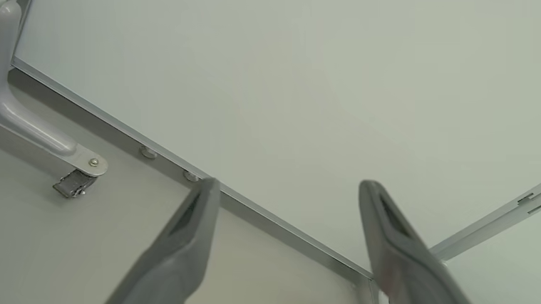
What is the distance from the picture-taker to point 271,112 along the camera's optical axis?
0.69m

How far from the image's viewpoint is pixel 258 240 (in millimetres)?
874

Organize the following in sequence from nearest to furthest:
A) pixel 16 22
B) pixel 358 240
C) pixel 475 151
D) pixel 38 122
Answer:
pixel 16 22 → pixel 38 122 → pixel 475 151 → pixel 358 240

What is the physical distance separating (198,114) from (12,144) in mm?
344

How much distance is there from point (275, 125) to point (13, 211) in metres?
0.48

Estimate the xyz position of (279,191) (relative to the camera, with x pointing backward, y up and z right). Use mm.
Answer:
(-789, -90, 21)

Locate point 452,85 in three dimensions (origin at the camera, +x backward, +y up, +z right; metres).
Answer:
(-0.635, 0.122, 0.333)

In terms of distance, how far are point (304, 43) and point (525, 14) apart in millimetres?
357

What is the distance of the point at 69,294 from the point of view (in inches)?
20.42

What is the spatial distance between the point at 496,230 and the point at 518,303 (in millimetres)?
345

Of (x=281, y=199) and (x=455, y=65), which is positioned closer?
(x=455, y=65)

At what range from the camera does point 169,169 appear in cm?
85.3

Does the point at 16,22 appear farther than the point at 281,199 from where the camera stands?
No

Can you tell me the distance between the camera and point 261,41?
0.62m

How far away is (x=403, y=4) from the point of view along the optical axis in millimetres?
573

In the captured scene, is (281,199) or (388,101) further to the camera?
(281,199)

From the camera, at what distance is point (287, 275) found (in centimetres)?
85.3

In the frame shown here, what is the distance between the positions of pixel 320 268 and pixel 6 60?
826mm

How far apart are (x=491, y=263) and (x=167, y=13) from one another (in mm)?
958

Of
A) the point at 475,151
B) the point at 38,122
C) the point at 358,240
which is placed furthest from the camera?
the point at 358,240

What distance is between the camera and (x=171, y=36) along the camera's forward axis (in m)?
0.63

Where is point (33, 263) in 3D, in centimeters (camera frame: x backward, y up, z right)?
(-51.9, -17.3, -36.9)

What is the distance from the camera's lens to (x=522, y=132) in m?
0.67
